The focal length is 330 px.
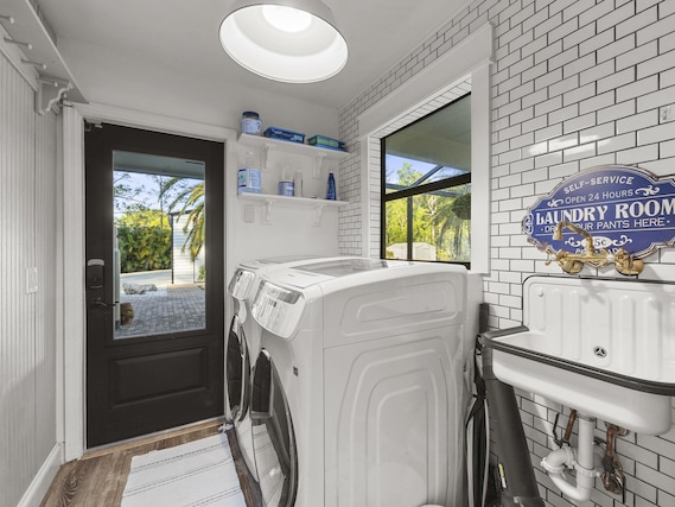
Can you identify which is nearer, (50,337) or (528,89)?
(528,89)

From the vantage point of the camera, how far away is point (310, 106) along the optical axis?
121 inches

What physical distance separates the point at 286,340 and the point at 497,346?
0.78 meters

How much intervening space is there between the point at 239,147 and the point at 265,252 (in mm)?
880

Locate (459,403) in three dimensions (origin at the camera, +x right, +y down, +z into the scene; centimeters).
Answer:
(59, 71, 157)

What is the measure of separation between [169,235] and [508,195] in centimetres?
237

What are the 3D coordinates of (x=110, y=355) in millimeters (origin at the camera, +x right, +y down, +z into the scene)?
(-1600, 723, 2433)

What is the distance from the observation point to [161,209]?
2.61 metres

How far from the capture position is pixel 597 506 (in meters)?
1.27

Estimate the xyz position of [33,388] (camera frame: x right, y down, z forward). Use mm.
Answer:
(-1640, 733, 1877)

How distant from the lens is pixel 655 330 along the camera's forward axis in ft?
3.48

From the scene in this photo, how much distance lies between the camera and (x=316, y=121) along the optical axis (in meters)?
3.11

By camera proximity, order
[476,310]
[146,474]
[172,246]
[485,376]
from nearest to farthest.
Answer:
[485,376], [476,310], [146,474], [172,246]

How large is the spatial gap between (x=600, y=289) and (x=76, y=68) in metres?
3.19

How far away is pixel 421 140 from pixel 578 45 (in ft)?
4.01

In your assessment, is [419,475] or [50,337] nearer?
[419,475]

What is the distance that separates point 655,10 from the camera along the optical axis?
1.10m

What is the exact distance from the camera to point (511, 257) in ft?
5.22

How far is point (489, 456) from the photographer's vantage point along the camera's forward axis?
1.60 metres

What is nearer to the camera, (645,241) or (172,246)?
(645,241)

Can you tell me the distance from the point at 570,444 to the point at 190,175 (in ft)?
9.50

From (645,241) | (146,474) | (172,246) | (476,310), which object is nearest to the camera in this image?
(645,241)

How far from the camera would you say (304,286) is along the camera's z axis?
129 centimetres
